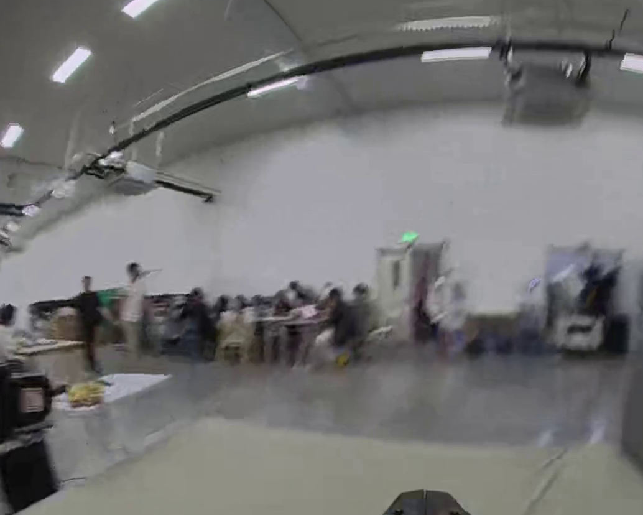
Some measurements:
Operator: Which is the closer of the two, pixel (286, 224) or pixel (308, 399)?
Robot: pixel (308, 399)
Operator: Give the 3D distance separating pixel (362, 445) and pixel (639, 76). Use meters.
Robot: 7.30
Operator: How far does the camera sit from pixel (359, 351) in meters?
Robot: 5.55
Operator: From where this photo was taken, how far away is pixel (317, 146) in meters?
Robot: 8.16
